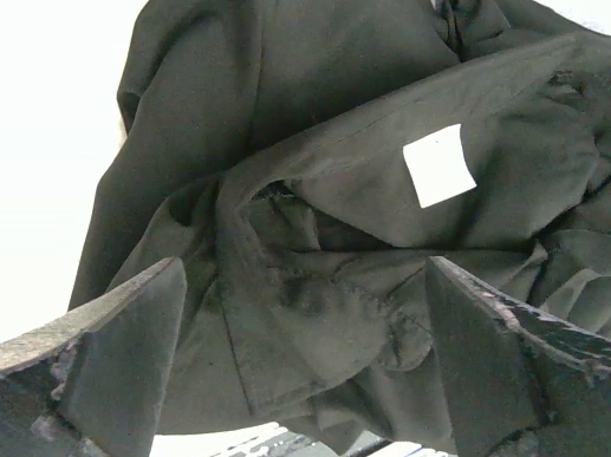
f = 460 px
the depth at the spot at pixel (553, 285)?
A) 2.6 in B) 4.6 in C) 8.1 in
C
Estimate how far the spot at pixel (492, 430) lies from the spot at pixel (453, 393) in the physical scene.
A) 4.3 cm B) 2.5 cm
B
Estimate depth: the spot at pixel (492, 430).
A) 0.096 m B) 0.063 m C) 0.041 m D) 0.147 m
A
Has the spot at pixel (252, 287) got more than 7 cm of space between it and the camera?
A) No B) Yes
B
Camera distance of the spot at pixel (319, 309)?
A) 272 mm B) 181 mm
B
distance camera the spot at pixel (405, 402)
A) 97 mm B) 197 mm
B
